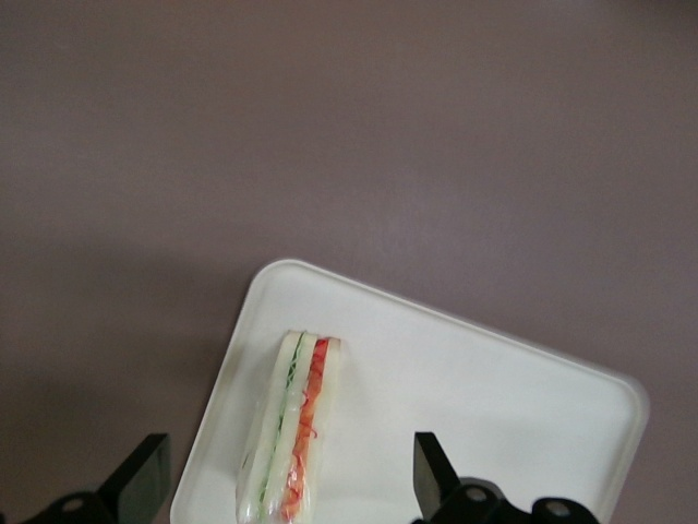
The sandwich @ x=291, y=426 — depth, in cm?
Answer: 30.9 centimetres
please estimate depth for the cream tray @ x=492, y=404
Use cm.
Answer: 39.0 centimetres
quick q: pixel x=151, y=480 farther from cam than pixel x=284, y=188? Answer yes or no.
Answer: no
